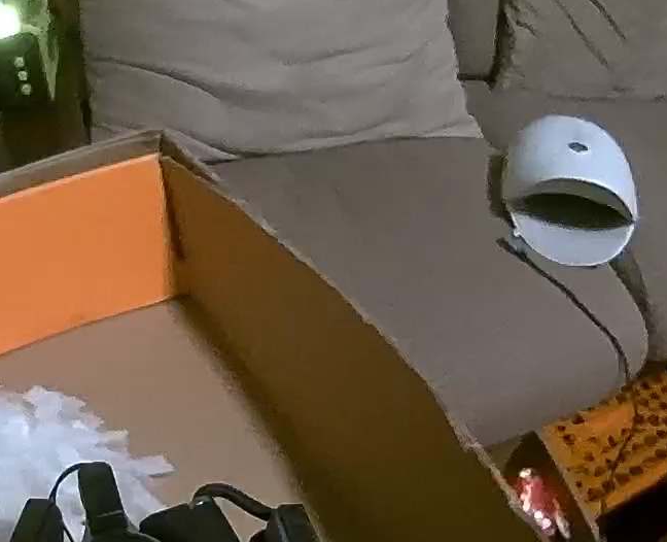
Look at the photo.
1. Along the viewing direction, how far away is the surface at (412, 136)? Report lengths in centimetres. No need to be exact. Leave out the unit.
87
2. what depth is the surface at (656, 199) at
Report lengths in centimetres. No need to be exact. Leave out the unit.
83
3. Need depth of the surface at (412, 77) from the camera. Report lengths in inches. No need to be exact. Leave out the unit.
34
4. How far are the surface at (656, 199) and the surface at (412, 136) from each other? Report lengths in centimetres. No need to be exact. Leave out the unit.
37
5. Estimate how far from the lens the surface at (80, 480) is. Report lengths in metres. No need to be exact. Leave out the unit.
0.12
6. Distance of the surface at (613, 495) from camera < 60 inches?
Yes
